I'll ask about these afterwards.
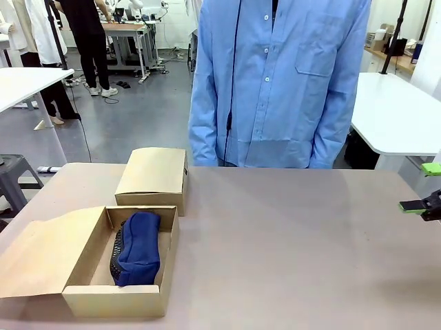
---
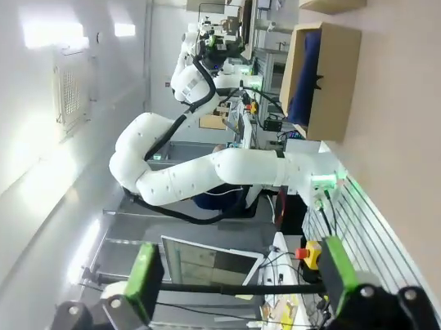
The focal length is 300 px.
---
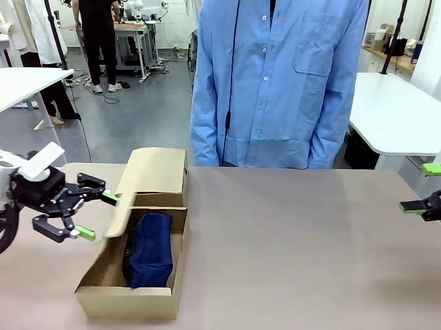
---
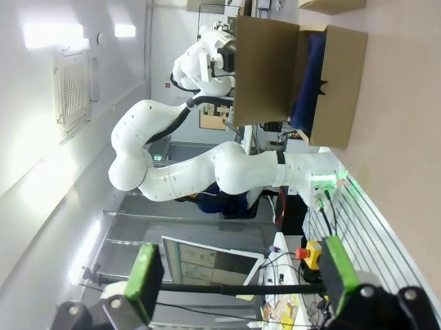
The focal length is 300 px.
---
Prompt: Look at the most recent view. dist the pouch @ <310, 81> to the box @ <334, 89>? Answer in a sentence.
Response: The real-world distance between the pouch @ <310, 81> and the box @ <334, 89> is approximately 5.3 centimeters.

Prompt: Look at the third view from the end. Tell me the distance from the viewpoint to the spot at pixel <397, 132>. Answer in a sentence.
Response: The spot at pixel <397, 132> is at a depth of 38.9 centimeters.

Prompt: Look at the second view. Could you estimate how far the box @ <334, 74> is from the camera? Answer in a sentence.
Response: The range from the camera to the box @ <334, 74> is 52.6 centimeters.

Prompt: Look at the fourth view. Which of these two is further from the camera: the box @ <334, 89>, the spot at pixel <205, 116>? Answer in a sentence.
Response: Between the box @ <334, 89> and the spot at pixel <205, 116>, the greater distance from the camera belongs to the spot at pixel <205, 116>.

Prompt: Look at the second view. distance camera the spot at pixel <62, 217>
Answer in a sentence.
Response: The spot at pixel <62, 217> is at a depth of 265.5 centimeters.

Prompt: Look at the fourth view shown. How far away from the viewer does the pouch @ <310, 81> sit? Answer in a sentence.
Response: From the lens, the pouch @ <310, 81> is about 54.9 centimeters away.

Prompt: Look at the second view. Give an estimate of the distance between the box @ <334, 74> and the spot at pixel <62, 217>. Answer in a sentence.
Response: A string stretched from the box @ <334, 74> to the spot at pixel <62, 217> would measure 289.4 centimeters.

